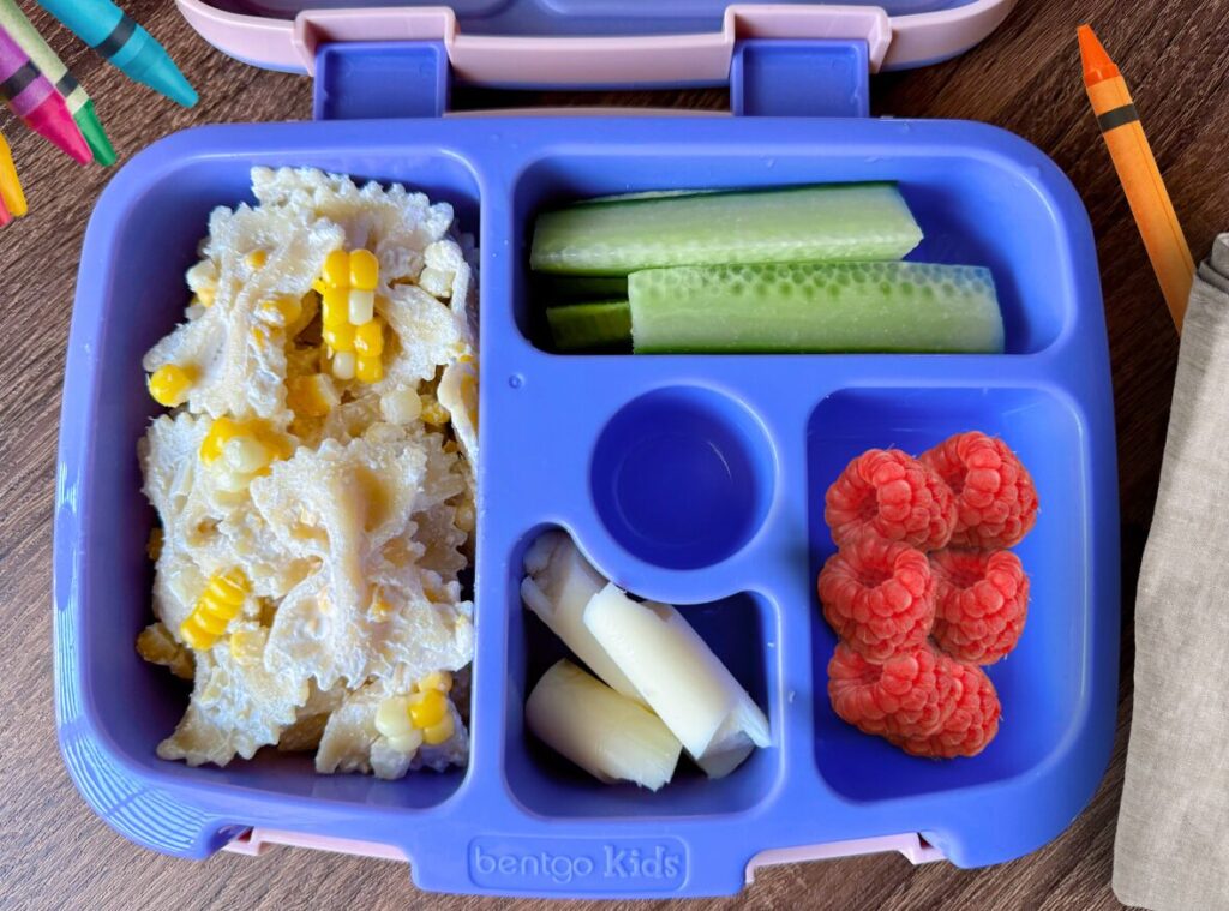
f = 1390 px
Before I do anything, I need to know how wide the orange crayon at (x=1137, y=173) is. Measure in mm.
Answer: Close to 7 millimetres.
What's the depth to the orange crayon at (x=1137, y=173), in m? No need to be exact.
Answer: That's 0.29 metres.
